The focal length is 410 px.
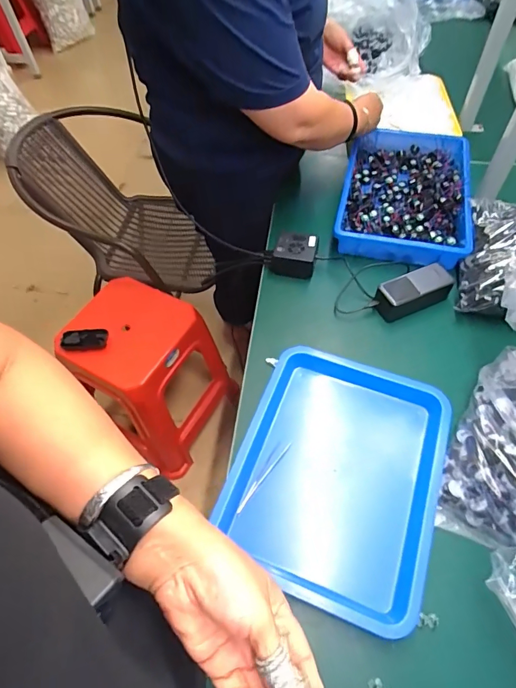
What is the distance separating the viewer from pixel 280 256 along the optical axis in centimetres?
77.2

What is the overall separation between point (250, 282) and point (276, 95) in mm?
621

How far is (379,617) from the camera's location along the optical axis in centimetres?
47.1

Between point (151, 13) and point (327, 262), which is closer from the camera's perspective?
point (151, 13)

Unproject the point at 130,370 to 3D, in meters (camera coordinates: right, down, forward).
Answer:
(-0.307, 0.065, 1.002)

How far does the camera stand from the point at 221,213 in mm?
1029

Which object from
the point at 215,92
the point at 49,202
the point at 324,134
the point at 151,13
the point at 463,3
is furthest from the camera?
the point at 463,3

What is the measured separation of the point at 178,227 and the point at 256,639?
1328mm

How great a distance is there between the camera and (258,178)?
91.3cm

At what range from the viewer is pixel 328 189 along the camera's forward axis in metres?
1.005

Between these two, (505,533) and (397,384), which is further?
(397,384)

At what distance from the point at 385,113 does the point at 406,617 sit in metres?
1.123

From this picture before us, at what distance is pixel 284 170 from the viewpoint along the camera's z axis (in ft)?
3.003

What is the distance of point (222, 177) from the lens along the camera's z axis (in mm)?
903

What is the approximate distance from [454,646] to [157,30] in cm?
94.0

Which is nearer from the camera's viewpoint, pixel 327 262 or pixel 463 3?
pixel 327 262

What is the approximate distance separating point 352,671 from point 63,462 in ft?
1.330

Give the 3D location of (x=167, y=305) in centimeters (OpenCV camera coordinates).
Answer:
(-23.5, -10.0, 108.0)

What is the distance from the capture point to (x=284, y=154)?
33.74 inches

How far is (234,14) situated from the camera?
0.531 meters

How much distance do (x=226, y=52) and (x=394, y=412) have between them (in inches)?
22.46

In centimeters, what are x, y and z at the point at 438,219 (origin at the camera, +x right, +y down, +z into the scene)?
(35.4, -24.5, 81.5)

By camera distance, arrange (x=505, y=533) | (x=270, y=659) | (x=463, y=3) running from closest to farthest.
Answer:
(x=270, y=659) < (x=505, y=533) < (x=463, y=3)
